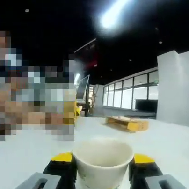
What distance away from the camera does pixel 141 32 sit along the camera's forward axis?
188.7 cm

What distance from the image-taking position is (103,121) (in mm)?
689

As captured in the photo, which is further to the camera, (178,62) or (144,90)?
(144,90)

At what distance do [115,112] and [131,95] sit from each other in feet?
6.86

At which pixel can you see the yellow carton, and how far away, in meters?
(127,123), 0.460 meters

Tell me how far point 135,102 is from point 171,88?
2.18 m

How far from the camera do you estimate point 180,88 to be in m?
1.84

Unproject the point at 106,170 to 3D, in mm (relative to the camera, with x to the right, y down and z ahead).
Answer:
(9, 61, 61)

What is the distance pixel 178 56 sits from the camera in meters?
1.87

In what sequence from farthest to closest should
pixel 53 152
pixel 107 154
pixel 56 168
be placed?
1. pixel 53 152
2. pixel 107 154
3. pixel 56 168

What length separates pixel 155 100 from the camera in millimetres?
2904

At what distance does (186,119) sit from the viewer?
1586 mm

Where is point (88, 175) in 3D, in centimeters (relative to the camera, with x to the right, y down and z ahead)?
(-0.7, 7.3, 6.7)

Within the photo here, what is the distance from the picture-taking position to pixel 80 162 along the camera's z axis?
72 mm

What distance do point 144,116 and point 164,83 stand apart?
1.14 meters

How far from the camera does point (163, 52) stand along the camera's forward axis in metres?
2.29

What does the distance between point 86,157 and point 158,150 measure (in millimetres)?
247

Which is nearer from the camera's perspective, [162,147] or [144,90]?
[162,147]
